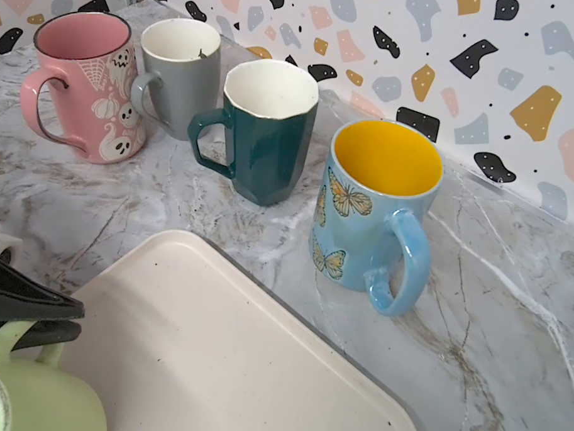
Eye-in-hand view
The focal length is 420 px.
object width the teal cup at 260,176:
8.9 cm
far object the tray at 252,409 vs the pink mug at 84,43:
the pink mug
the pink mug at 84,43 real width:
9.7 cm
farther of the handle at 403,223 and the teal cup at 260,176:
the teal cup
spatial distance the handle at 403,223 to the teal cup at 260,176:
14.5 cm
